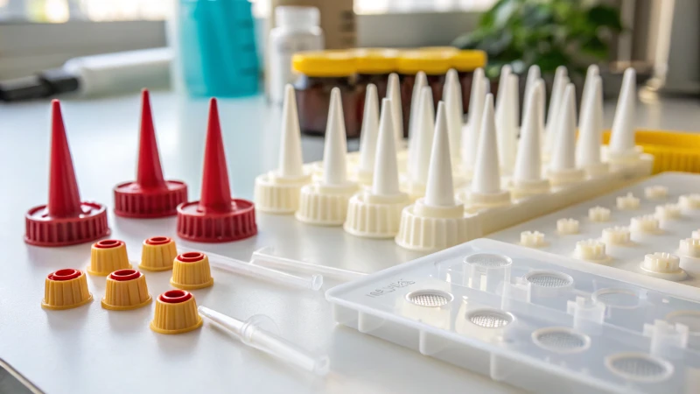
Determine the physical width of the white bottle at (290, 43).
0.043 meters
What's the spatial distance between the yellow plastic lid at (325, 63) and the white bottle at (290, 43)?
0.129 meters
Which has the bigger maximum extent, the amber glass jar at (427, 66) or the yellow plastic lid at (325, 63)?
the amber glass jar
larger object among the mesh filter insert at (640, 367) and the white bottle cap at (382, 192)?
the white bottle cap
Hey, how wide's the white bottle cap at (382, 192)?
0.027 meters
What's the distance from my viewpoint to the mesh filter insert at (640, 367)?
0.424 meters
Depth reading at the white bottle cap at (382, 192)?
0.567 meters
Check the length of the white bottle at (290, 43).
0.082 meters
